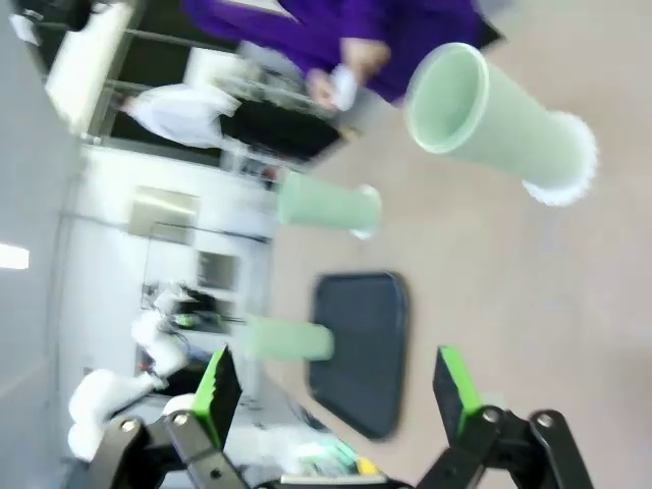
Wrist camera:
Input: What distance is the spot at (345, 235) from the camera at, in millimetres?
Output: I'd say 730 millimetres.
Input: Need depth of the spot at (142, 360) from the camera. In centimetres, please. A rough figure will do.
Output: That's 375 centimetres.
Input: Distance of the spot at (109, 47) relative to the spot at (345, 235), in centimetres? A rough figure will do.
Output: About 474 centimetres.
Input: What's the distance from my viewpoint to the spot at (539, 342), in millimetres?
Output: Depth: 315 millimetres.
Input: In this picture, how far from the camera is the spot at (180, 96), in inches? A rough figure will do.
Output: 81 inches or so.
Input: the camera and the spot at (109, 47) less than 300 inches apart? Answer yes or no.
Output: Yes.
